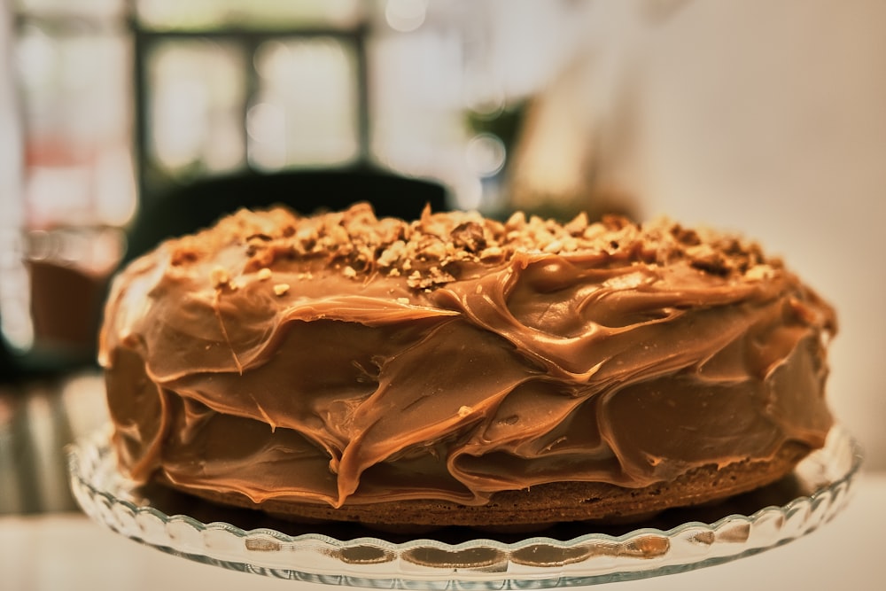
The chocolate cake sits 0.38 m from the camera.
Physically, the chocolate cake is about 0.23 m in length.
